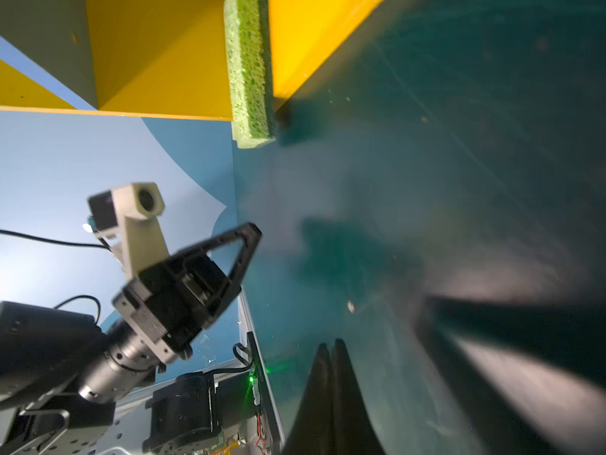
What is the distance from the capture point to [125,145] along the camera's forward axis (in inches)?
21.44

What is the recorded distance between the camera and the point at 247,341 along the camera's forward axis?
511mm

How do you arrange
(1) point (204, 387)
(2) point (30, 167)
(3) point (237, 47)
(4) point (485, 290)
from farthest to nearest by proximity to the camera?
(2) point (30, 167), (1) point (204, 387), (3) point (237, 47), (4) point (485, 290)

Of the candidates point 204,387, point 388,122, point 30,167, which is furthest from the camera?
point 30,167

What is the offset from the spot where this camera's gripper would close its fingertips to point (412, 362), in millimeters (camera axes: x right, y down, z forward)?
(35, 4, 1)

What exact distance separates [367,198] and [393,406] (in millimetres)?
86

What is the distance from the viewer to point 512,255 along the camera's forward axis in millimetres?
59

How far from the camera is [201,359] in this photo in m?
0.79

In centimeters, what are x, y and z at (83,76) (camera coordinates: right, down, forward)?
(-15.4, -10.1, 18.9)

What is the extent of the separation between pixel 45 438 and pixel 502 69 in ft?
1.26

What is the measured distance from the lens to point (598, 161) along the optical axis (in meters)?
0.04

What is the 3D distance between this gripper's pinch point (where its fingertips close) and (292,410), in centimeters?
22.7

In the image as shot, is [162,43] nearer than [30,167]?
Yes

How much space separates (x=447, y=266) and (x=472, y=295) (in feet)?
0.03

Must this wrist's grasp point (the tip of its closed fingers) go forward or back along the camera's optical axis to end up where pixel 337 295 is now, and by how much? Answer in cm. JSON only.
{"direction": "forward", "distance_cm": 5.5}

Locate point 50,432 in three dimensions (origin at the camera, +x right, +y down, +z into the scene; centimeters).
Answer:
(-21.0, 16.0, 24.7)

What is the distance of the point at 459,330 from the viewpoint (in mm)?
76

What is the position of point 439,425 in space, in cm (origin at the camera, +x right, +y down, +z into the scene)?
(4.8, 6.4, 8.9)

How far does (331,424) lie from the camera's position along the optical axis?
6.3cm

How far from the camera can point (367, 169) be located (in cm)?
11.0

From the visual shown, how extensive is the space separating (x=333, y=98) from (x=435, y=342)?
11.4 centimetres

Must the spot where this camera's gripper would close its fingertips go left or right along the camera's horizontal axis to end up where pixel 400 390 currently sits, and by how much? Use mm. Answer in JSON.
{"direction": "right", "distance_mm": 33}

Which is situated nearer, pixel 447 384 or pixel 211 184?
pixel 447 384

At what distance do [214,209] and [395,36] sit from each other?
24.21 inches

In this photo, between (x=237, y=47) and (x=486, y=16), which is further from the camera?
(x=237, y=47)

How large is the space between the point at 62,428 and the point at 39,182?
471 mm

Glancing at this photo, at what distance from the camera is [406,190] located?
89mm
